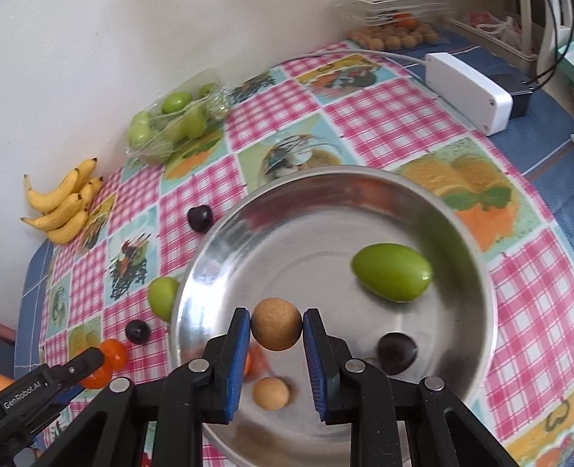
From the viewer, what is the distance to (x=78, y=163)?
16.75 inches

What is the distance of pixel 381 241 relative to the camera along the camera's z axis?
0.644ft

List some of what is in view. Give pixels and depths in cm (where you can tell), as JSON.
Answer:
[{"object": "dark stemmed cherry", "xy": [397, 351], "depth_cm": 13.9}, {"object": "tan round fruit", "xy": [270, 391], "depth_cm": 15.5}, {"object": "mandarin", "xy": [249, 364]}, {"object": "green fruit", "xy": [391, 272], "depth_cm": 15.5}, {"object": "bowl", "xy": [311, 209], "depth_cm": 22.6}, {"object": "small brown round fruit", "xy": [275, 323], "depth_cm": 11.1}]

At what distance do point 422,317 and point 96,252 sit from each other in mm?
449

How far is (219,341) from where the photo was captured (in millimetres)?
88

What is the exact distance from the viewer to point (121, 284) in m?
0.294

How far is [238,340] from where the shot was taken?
0.087m

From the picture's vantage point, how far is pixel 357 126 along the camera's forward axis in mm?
265

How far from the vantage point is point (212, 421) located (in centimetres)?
5.9

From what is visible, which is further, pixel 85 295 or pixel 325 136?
pixel 85 295

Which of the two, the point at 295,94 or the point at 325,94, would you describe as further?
the point at 295,94

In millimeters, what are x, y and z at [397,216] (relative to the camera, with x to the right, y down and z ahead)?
(85, -14, 190)

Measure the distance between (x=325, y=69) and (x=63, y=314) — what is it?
0.607m

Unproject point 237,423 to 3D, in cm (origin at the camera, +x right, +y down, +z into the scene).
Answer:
(-3.5, 13.9, 15.5)

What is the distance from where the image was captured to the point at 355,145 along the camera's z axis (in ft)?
0.833

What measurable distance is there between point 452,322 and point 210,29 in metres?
0.508

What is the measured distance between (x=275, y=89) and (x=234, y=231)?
267 mm

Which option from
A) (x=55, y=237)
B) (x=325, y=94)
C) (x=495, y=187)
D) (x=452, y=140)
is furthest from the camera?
(x=55, y=237)
